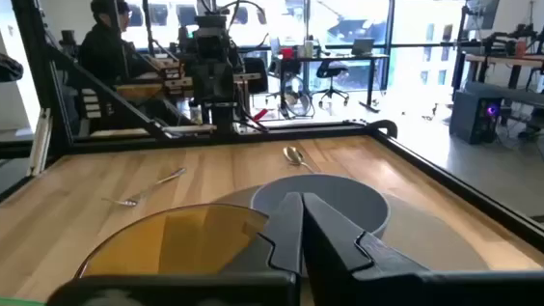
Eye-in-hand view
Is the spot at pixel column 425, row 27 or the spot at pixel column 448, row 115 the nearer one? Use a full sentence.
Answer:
In the comparison between the spot at pixel column 425, row 27 and the spot at pixel column 448, row 115, the closer to the camera is the spot at pixel column 448, row 115.
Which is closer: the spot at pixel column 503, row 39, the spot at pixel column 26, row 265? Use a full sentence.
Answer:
Of the spot at pixel column 503, row 39 and the spot at pixel column 26, row 265, the lower depth value goes to the spot at pixel column 26, row 265.
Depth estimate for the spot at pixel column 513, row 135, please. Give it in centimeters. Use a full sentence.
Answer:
The spot at pixel column 513, row 135 has a depth from the camera of 317 cm.
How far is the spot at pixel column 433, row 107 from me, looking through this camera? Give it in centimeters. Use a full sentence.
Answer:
The depth at the spot at pixel column 433, row 107 is 420 cm.
